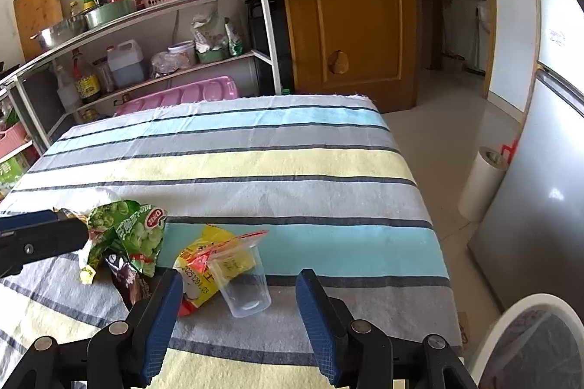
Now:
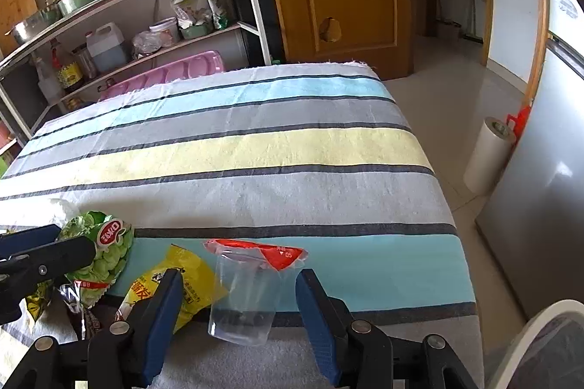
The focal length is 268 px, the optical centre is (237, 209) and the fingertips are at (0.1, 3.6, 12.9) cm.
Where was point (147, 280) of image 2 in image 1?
[195, 250]
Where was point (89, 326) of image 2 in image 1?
[141, 288]
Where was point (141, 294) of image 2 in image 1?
[192, 261]
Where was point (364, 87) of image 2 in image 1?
[364, 117]
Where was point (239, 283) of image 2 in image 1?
[263, 256]
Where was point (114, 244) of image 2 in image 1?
[157, 227]
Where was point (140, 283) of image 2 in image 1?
[188, 252]
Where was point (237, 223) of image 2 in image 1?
[261, 214]
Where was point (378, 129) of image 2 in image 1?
[372, 150]
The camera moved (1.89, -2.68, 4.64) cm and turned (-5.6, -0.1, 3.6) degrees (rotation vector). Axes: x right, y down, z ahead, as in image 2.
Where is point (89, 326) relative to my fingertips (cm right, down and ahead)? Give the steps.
In image 1: (141, 288)
Lens distortion: too large to triangulate
Depth ~ 12.6 cm
Right of the camera ~ -8.5 cm
Down from the camera ~ 6.7 cm
Offset = (right, down, depth) - fingertips = (-8.5, 6.7, 12.6) - (0.1, 3.6, 12.9) = (-8.6, 3.1, -0.3) cm
If I closed now, would that point be between the fingertips? no
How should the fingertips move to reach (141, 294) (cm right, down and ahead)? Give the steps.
In image 1: (192, 261)
Lens distortion: too large to triangulate
Depth ~ 12.5 cm
Right of the camera ~ -4.8 cm
Down from the camera ~ 4.3 cm
Offset = (right, down, depth) - fingertips = (-4.8, 4.3, 12.5) - (0.1, 3.6, 12.9) = (-4.9, 0.7, -0.4) cm
If I closed now, would that point be between the fingertips? maybe
